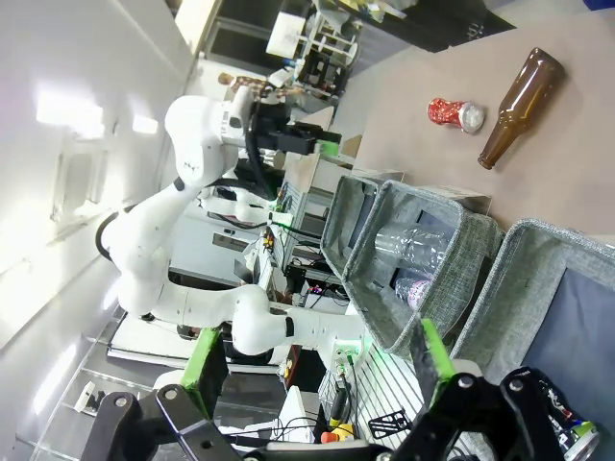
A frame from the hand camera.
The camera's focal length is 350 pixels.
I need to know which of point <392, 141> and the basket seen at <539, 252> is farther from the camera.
point <392, 141>

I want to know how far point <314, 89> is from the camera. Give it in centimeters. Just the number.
457.5

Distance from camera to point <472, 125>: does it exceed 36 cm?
yes

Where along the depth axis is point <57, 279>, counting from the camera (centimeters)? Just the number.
246.7

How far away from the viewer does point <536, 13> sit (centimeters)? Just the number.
117.4

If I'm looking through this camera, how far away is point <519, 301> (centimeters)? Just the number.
35.1

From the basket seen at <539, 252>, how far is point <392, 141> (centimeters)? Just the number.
58.9

